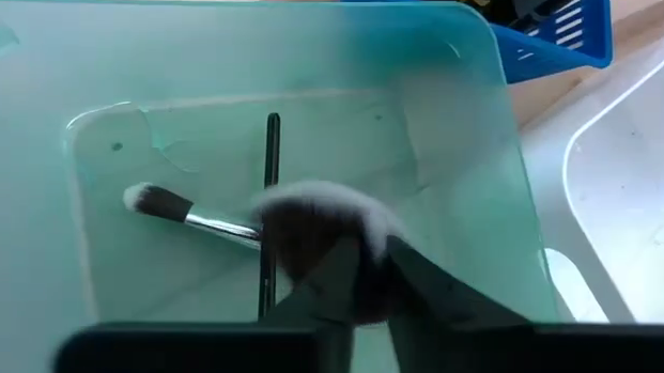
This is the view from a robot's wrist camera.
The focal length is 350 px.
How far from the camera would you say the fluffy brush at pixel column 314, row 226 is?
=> 0.127 m
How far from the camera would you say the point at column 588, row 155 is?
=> 0.234 m
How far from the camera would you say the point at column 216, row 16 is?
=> 0.178 m
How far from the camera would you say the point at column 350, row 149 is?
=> 0.190 m
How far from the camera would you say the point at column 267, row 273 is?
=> 0.167 m
